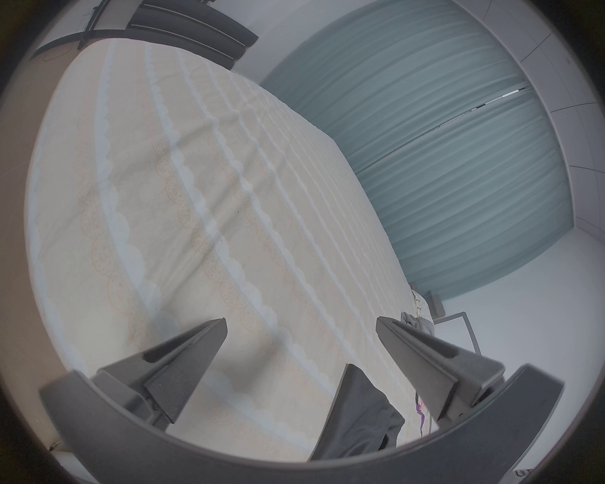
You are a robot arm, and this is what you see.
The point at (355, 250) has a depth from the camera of 42.2 cm.
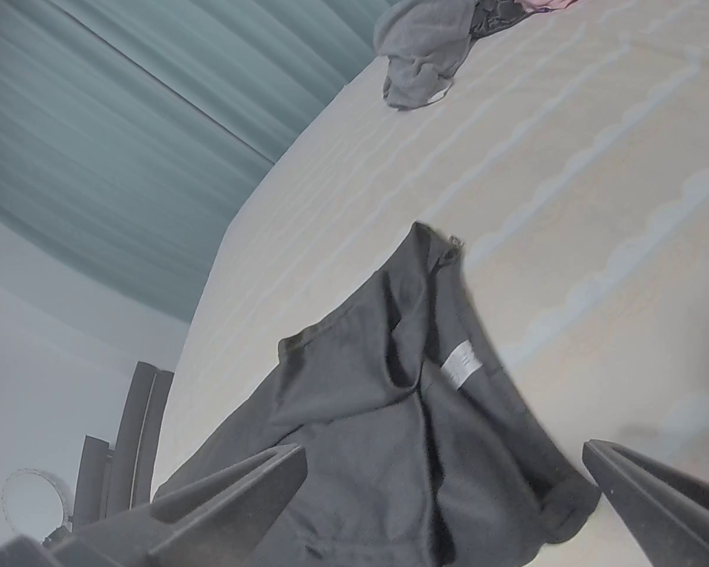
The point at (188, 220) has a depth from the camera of 189.8 cm.
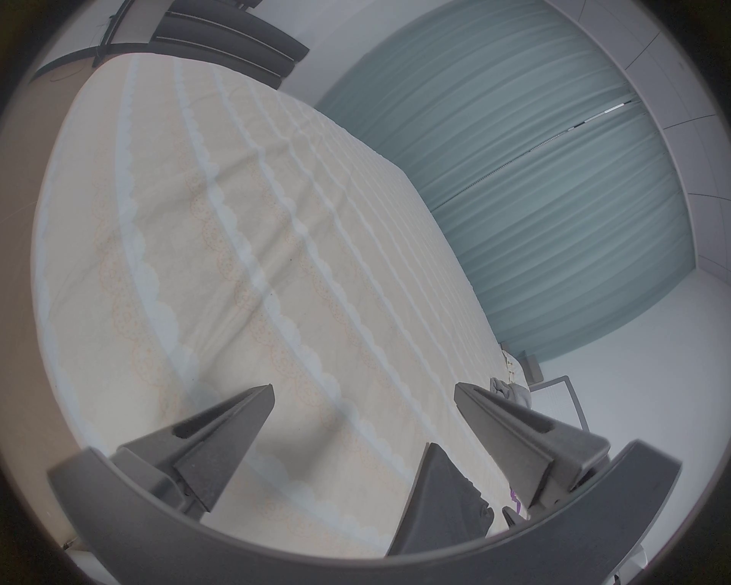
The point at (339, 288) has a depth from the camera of 21.1 cm.
